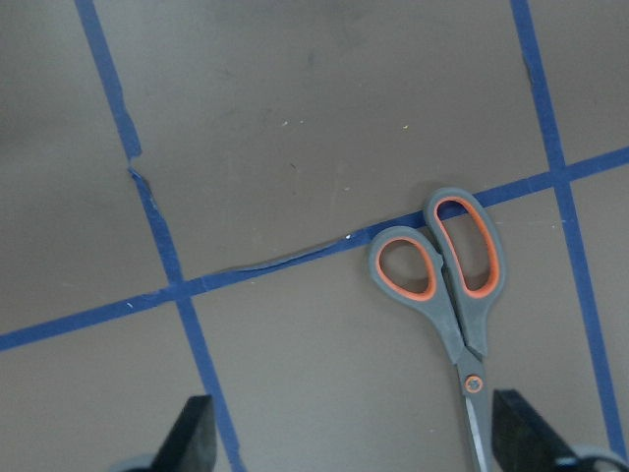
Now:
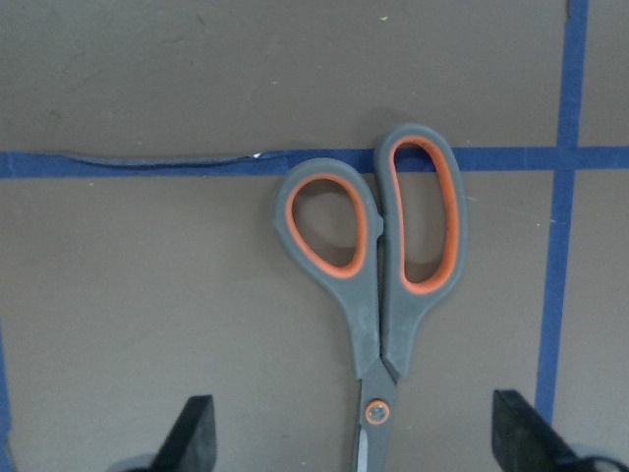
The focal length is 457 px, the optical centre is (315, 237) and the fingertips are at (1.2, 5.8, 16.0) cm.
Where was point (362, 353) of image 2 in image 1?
[452, 346]
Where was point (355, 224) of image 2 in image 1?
[423, 263]
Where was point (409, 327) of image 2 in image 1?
[480, 321]
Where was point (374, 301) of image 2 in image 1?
[451, 309]
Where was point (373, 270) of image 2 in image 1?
[444, 290]
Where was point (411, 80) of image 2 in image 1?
[434, 159]
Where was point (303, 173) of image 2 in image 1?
[380, 241]
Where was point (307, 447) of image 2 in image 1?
[431, 419]
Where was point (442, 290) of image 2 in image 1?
[496, 290]
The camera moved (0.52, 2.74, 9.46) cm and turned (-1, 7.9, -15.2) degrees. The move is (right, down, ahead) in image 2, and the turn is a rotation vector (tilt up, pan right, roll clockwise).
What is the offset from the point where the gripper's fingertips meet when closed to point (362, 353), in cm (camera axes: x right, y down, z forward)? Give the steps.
In image 1: (452, 346)
Lens distortion: small
With the camera's turn undone = (452, 346) rotated by (1, -7.9, 15.2) degrees = (355, 358)
Disparity in x = 355 - 362 = -7 px, too small to triangulate
Depth by eye ≈ 19.1 cm
Right of the camera = (x - centre x) * depth / focal length = (362 - 315) * 19.1 / 457 = 2.0 cm
Down from the camera = (y - centre y) * depth / focal length = (353 - 237) * 19.1 / 457 = 4.8 cm
Offset = (right, down, depth) - fingertips = (2.0, 4.8, 19.1) - (1.2, 5.8, 16.0) = (0.8, -1.0, 3.1) cm
Between the fingers? no
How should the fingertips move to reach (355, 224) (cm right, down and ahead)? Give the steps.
In image 1: (423, 263)
Lens distortion: small
With the camera's turn undone = (423, 263) rotated by (1, -7.9, 15.2) degrees = (350, 273)
Disparity in y = 273 - 224 = 49 px
Pixels from centre = 273 - 237 = 36 px
Depth = (focal length * move down - pixels from centre * move ahead) / disparity = (457 * 2.74 - 36 * 9.46) / 49 = (1252.18 - 340.56) / 49 = 911.62 / 49 = 18.6 cm
Right of the camera = (x - centre x) * depth / focal length = (355 - 315) * 18.6 / 457 = 1.6 cm
Down from the camera = (y - centre y) * depth / focal length = (224 - 237) * 18.6 / 457 = -0.5 cm
Offset = (right, down, depth) - fingertips = (1.6, -0.5, 18.6) - (1.2, 5.8, 16.0) = (0.4, -6.3, 2.6) cm
Between the fingers? no
